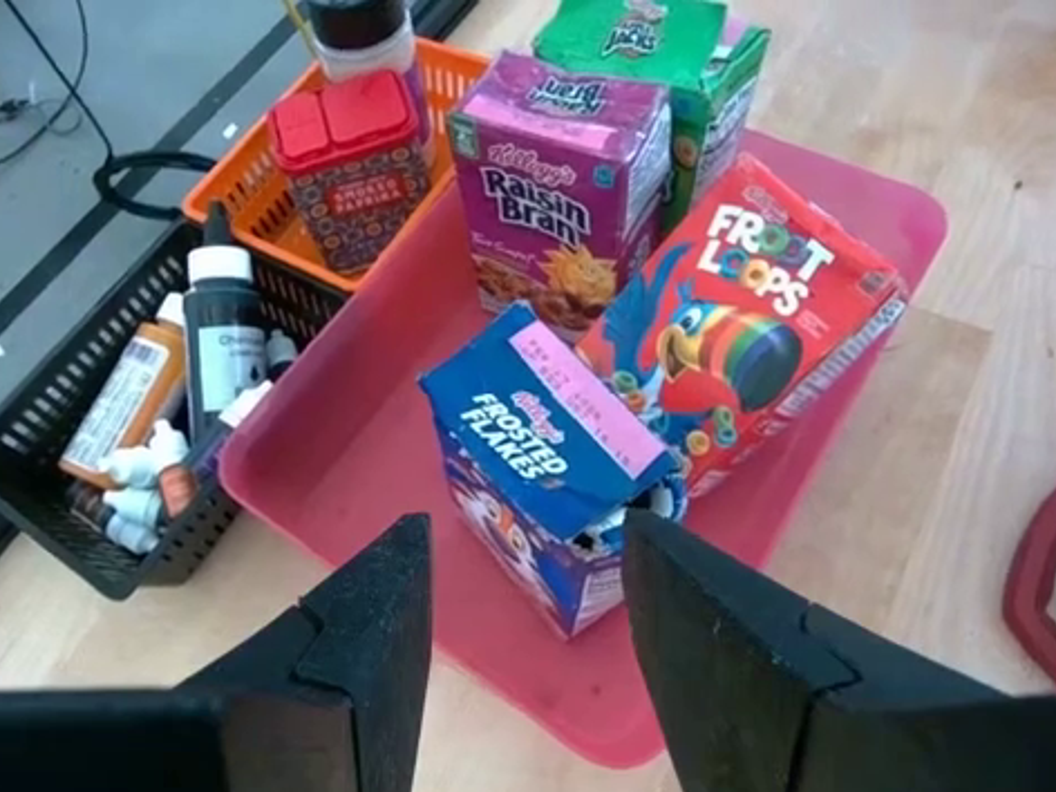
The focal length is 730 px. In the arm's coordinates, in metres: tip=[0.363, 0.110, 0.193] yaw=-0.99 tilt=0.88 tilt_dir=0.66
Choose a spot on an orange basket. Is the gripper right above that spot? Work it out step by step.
Orange basket: pixel (242, 182)
Going straight down, the gripper lands at: (534, 714)
Error right in the picture ≈ -0.134 m
Error up in the picture ≈ 0.247 m
Picture right, in the arm's axes = (cos(yaw), sin(yaw)) = (cos(-0.99), sin(-0.99)) = (0.549, -0.836)
Picture up, in the arm's axes = (-sin(yaw), cos(yaw)) = (0.836, 0.549)
Move = error right * picture right + error up * picture up = -0.134 * (0.549, -0.836) + 0.247 * (0.836, 0.549) = (0.133, 0.248) m
New position = tip + move = (0.363, 0.110) + (0.133, 0.248) = (0.496, 0.358) m
Length of the move = sqrt(0.133^2 + 0.248^2) = 0.281 m
Lined up (within 0.02 m)? 0.281 >= 0.02, so no
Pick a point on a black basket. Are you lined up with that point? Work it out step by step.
Black basket: pixel (5, 462)
Going straight down, the gripper lands at: (534, 714)
Error right in the picture ≈ -0.225 m
Error up in the picture ≈ 0.101 m
Picture right, in the arm's axes = (cos(yaw), sin(yaw)) = (cos(-0.99), sin(-0.99)) = (0.549, -0.836)
Picture up, in the arm's axes = (-sin(yaw), cos(yaw)) = (0.836, 0.549)
Move = error right * picture right + error up * picture up = -0.225 * (0.549, -0.836) + 0.101 * (0.836, 0.549) = (-0.039, 0.244) m
New position = tip + move = (0.363, 0.110) + (-0.039, 0.244) = (0.324, 0.354) m
Length of the move = sqrt((-0.039)^2 + 0.244^2) = 0.247 m
Lined up (within 0.02 m)? 0.247 >= 0.02, so no
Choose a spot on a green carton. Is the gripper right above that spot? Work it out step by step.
Green carton: pixel (676, 43)
Going straight down, the gripper lands at: (534, 714)
Error right in the picture ≈ 0.064 m
Error up in the picture ≈ 0.208 m
Picture right, in the arm's axes = (cos(yaw), sin(yaw)) = (cos(-0.99), sin(-0.99)) = (0.549, -0.836)
Picture up, in the arm's axes = (-sin(yaw), cos(yaw)) = (0.836, 0.549)
Move = error right * picture right + error up * picture up = 0.064 * (0.549, -0.836) + 0.208 * (0.836, 0.549) = (0.209, 0.061) m
New position = tip + move = (0.363, 0.110) + (0.209, 0.061) = (0.572, 0.171) m
Length of the move = sqrt(0.209^2 + 0.061^2) = 0.218 m
Lined up (within 0.02 m)? 0.218 >= 0.02, so no
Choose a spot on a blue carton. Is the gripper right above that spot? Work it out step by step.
Blue carton: pixel (555, 457)
Going straight down, the gripper lands at: (534, 714)
Error right in the picture ≈ 0.009 m
Error up in the picture ≈ 0.050 m
Picture right, in the arm's axes = (cos(yaw), sin(yaw)) = (cos(-0.99), sin(-0.99)) = (0.549, -0.836)
Picture up, in the arm's axes = (-sin(yaw), cos(yaw)) = (0.836, 0.549)
Move = error right * picture right + error up * picture up = 0.009 * (0.549, -0.836) + 0.050 * (0.836, 0.549) = (0.047, 0.020) m
New position = tip + move = (0.363, 0.110) + (0.047, 0.020) = (0.410, 0.130) m
Length of the move = sqrt(0.047^2 + 0.020^2) = 0.051 m
Lined up (within 0.02 m)? 0.051 >= 0.02, so no
